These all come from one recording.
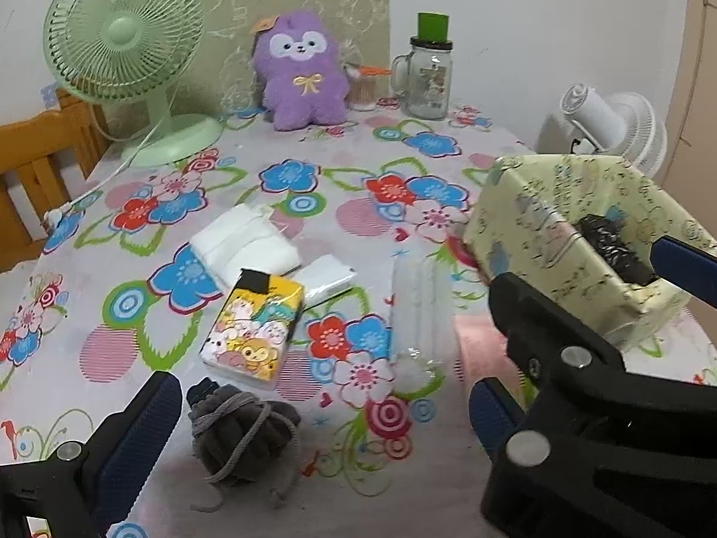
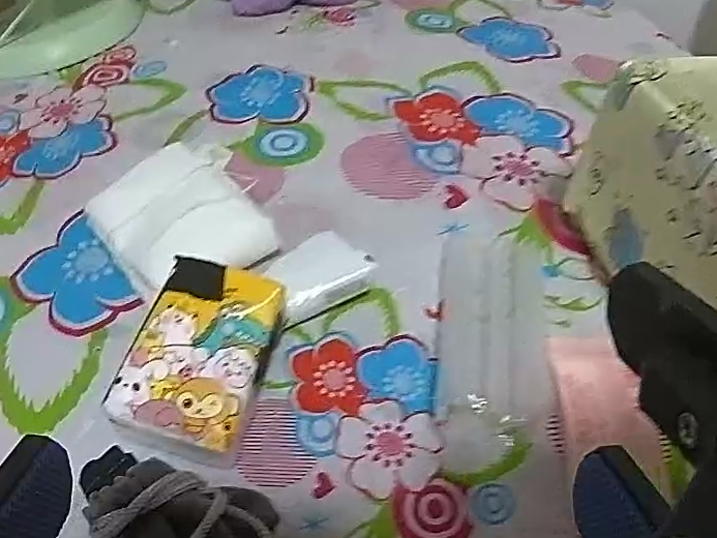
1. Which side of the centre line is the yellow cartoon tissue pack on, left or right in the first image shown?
Left.
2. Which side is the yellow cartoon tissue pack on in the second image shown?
Left.
